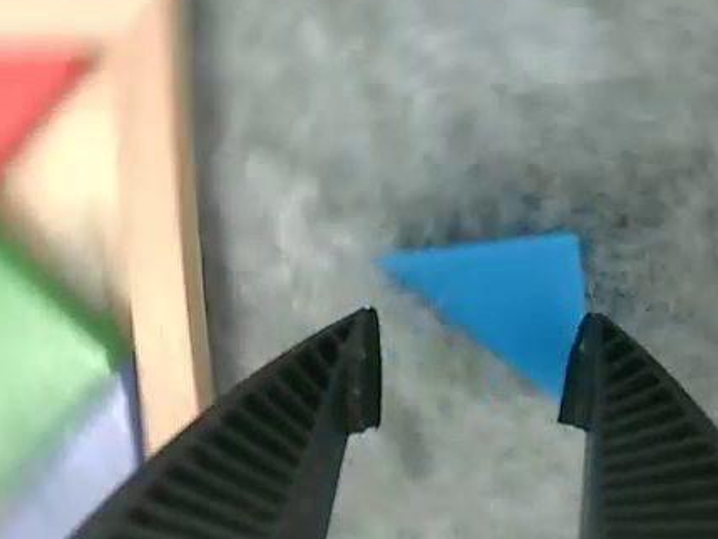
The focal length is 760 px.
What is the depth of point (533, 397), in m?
0.140
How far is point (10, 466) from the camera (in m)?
0.131
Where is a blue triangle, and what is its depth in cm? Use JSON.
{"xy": [511, 292], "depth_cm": 12.5}
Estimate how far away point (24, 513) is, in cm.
13.2
